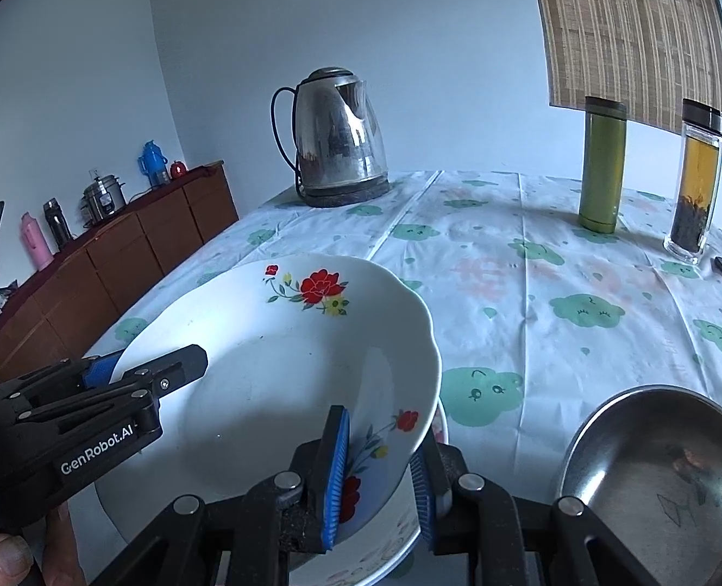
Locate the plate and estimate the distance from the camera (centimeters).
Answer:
(263, 386), 16.4 centimeters

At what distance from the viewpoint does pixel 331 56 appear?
1522 millimetres

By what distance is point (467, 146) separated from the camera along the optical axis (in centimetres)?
157.4

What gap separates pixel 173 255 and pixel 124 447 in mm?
2191

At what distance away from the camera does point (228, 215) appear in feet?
7.703

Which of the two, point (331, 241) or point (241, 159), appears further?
point (241, 159)

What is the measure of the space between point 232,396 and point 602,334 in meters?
0.271

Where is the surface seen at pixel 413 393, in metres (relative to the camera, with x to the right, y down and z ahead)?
(0.018, 0.035, 0.112)

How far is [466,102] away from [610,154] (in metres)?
1.401

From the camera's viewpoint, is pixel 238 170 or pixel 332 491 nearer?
pixel 332 491

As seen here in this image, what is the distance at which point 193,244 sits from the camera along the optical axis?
2.070m

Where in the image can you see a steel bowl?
(665, 495)

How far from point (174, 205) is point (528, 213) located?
2102 mm

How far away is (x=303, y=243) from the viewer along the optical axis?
0.444 m

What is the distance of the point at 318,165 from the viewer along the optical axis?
21.80 inches

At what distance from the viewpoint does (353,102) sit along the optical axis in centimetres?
48.4

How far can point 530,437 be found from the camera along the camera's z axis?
162 millimetres

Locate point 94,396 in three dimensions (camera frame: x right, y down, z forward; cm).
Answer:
(-10.4, 3.6, 9.4)

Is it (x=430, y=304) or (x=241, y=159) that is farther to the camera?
(x=241, y=159)
